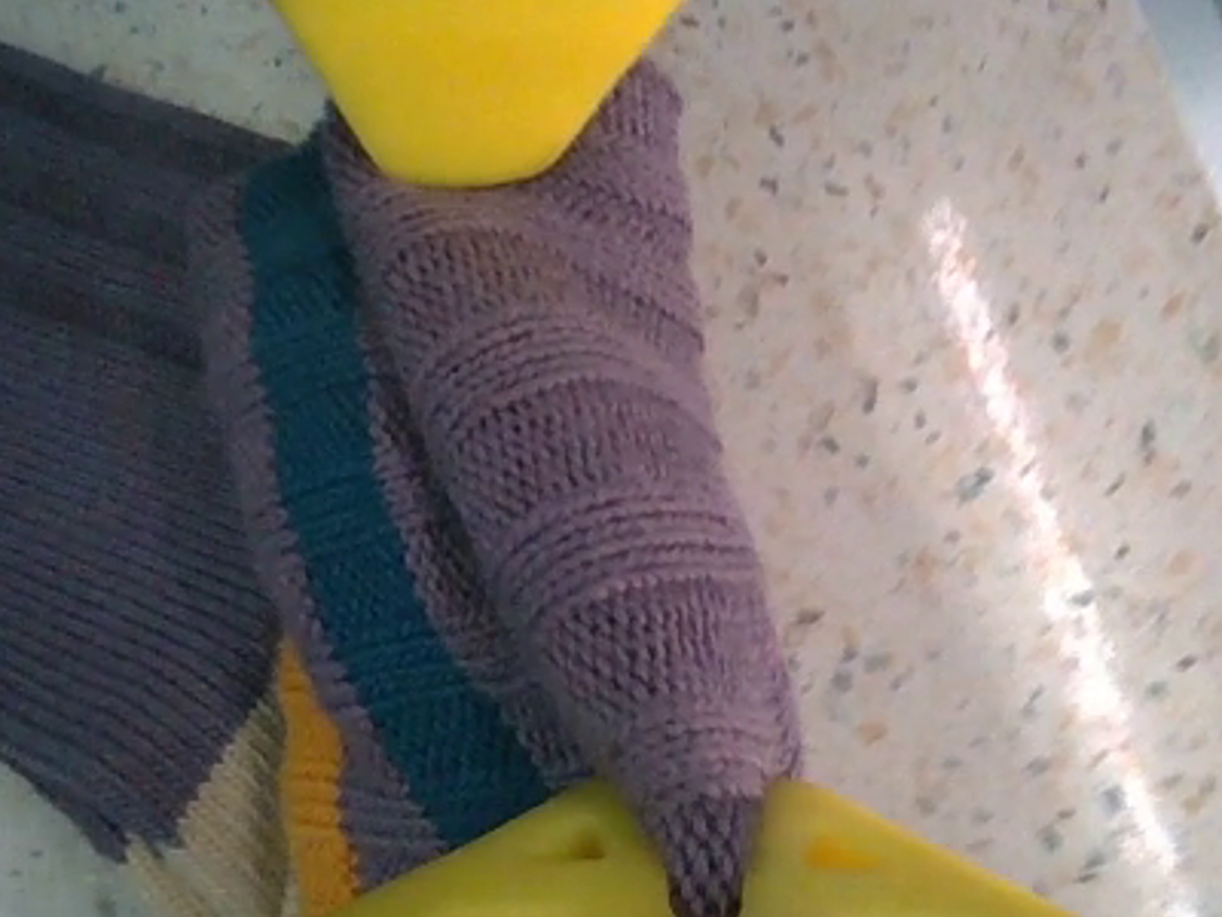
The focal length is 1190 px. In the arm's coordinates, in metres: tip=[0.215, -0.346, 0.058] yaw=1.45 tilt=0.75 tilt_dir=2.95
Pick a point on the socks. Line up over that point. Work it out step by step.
Socks: at (520, 460)
Going straight down, the gripper lands at: (684, 829)
Offset right in the image ≈ -0.015 m
Offset up in the image ≈ 0.030 m
Image right, in the arm's axes = (cos(yaw), sin(yaw)) = (cos(1.45), sin(1.45)) = (0.121, 0.993)
Image up, in the arm's axes = (-sin(yaw), cos(yaw)) = (-0.993, 0.121)
Move = offset right × image right + offset up × image up = -0.015 × (0.121, 0.993) + 0.030 × (-0.993, 0.121) = (-0.032, -0.011) m
Goal = tip + move = (0.215, -0.346) + (-0.032, -0.011) = (0.183, -0.357) m
Distance to move = √((-0.032)² + (-0.011)²) = 0.034 m
Lined up before the move (within 0.02 m)? 0.034 ≥ 0.02, so no
